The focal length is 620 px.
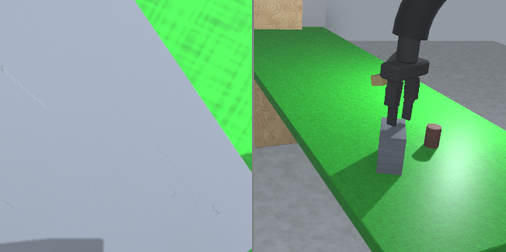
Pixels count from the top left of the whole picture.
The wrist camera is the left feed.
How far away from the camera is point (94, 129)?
8.4cm

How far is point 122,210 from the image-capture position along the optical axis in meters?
0.088

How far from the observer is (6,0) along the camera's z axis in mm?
76

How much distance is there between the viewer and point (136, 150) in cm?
8.5
